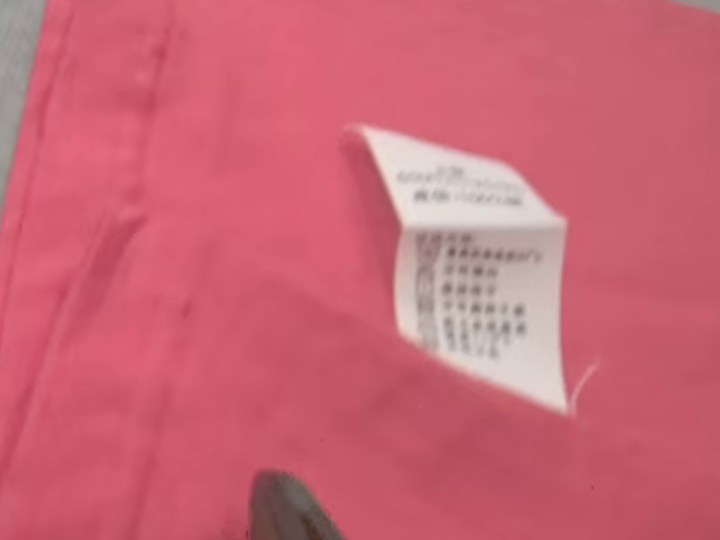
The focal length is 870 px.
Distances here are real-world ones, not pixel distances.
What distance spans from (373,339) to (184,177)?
41mm

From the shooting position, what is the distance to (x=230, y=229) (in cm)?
14.5

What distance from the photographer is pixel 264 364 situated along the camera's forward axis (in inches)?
5.13

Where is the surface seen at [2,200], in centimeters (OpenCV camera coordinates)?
(-5.4, -1.2, 13.0)

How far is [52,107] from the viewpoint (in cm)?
14.6

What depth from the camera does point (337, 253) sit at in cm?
15.4

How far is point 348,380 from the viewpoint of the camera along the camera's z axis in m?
0.135

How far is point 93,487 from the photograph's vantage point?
105 mm

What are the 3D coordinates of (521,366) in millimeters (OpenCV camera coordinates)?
(25, 16, 152)

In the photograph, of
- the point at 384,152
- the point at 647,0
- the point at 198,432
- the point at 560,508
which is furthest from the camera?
the point at 647,0

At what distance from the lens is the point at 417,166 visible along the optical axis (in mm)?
163

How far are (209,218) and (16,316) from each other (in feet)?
0.128

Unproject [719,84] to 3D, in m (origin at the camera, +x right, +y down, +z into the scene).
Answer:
(0.082, -0.042, 0.252)

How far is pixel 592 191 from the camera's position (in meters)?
0.199

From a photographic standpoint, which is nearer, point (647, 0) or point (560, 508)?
point (560, 508)

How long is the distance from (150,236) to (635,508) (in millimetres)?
84

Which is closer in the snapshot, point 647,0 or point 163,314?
point 163,314

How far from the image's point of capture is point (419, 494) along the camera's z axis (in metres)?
0.130

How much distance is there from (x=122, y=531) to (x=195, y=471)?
0.014 meters

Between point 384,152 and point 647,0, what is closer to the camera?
point 384,152

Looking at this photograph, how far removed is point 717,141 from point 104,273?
0.516 ft

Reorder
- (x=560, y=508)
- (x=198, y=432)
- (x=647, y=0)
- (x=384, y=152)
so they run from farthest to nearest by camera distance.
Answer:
(x=647, y=0)
(x=384, y=152)
(x=560, y=508)
(x=198, y=432)

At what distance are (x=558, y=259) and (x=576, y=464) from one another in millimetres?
34
